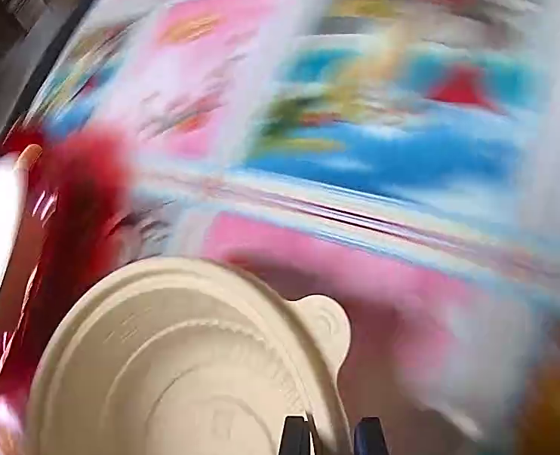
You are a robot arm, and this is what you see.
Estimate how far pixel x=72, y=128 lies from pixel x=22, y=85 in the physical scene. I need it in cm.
292.2 cm.
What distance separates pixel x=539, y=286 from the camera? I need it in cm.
13.5 cm.
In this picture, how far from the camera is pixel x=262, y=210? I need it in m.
0.204 m.
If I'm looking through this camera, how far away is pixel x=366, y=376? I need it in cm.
15.4 cm.
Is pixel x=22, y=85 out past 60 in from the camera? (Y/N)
Y.
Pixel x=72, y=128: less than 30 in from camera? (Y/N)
Y.
